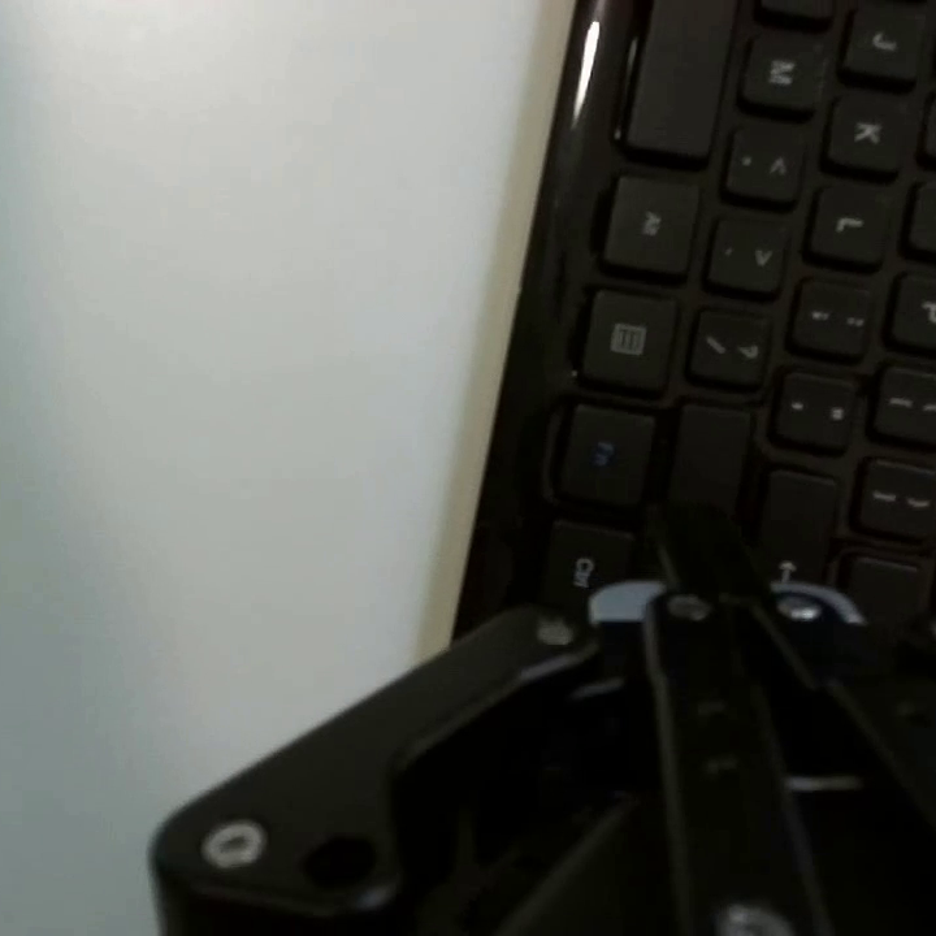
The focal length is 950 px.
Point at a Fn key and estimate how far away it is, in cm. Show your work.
Pixel: (605, 455)
Edge pixels: (596, 504), (614, 411)
Size in pixels = √((614 - 596)² + (504 - 411)²) = 95 px
Real size ≈ 1.9 cm
Depth = focal length × real size / size in pixels = 950 × 1.9 / 95 = 19.0 cm
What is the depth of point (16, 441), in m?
0.20
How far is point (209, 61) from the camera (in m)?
0.20
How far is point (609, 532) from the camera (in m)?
0.19
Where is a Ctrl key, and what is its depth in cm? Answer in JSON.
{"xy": [584, 559], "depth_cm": 19.2}
